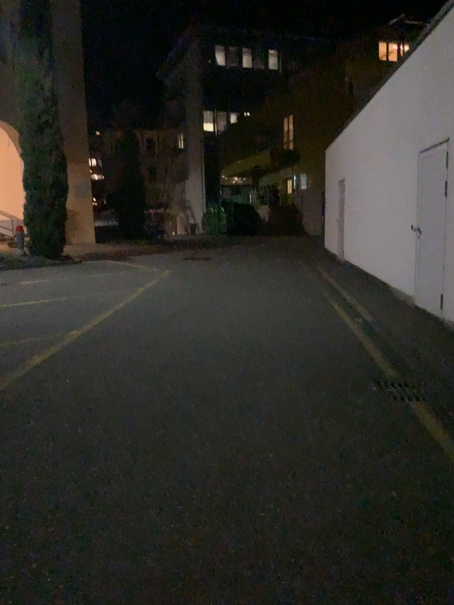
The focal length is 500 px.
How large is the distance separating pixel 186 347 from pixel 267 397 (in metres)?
1.27

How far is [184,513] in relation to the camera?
2.40 m

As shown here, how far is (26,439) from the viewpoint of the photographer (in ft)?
10.3

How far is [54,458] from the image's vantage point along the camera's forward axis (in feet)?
9.55

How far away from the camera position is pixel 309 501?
98.5 inches

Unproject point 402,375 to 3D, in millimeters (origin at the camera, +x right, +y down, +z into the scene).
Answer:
(1488, 676, 4262)

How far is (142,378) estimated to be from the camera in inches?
165

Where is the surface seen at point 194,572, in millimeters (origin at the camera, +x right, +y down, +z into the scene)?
(-126, 1087, 1984)

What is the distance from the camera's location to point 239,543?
85.7 inches

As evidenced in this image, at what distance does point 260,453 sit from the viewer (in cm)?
298

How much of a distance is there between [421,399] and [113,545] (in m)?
2.56

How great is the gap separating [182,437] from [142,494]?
0.67 metres

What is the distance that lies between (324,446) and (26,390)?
2.33 metres

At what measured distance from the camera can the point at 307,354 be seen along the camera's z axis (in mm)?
4719

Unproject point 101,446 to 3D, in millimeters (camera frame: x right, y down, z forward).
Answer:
(-753, 914, 3053)

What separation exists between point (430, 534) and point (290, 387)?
183 cm

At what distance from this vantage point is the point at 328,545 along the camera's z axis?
2170mm

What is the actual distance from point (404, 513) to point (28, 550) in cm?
171
